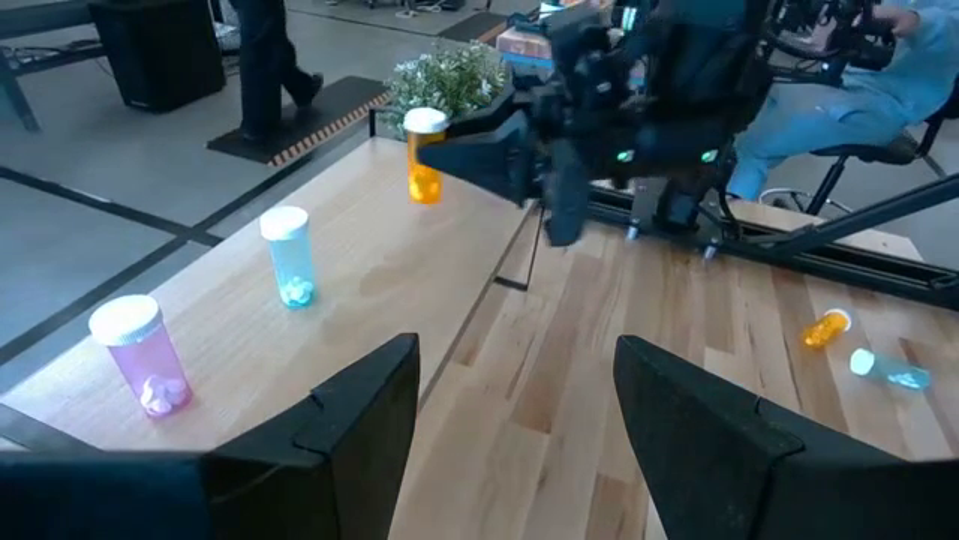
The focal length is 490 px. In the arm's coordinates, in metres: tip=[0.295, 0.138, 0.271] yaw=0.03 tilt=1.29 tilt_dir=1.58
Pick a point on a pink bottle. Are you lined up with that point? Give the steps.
Pink bottle: pixel (128, 329)
Going straight down, the gripper lands: below the picture
Error right in the picture ~ -0.160 m
Error up in the picture ~ 0.077 m
Picture right, in the arm's axes = (cos(yaw), sin(yaw)) = (cos(0.03), sin(0.03)) = (1.000, 0.030)
Picture up, in the arm's axes = (-sin(yaw), cos(yaw)) = (-0.030, 1.000)
Move = error right * picture right + error up * picture up = -0.160 * (1.000, 0.030) + 0.077 * (-0.030, 1.000) = (-0.162, 0.072) m
Target = tip + move = (0.295, 0.138) + (-0.162, 0.072) = (0.133, 0.210) m
Distance to move = sqrt((-0.162)**2 + 0.072**2) = 0.177 m
Lined up (within 0.02 m)? 0.177 >= 0.02, so no
